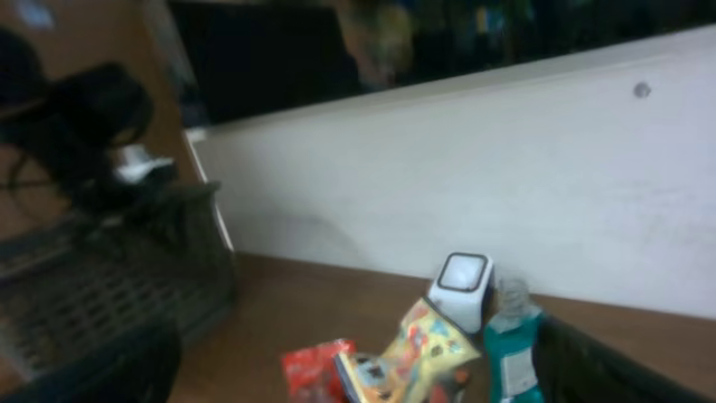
the white printed label sideways distance from gripper (cm; count right as positive) ... 18
the bottle left-right relation to gripper ... right
estimated depth of the white printed label (cm) ... 41
distance camera to the bottle (cm) ... 38
the white printed label offset above or below gripper aim (wrist camera) (cm; positive means down) ... 27
